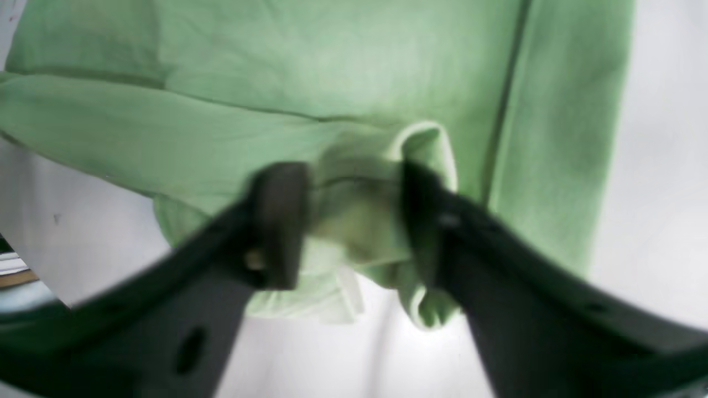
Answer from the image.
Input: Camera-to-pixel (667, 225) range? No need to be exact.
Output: 13 cm.
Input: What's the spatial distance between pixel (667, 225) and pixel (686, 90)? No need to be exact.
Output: 6 cm.
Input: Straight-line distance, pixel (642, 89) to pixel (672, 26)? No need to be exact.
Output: 3 cm.
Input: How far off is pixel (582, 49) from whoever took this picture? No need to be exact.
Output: 13 cm.
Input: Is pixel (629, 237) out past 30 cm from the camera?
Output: Nope.
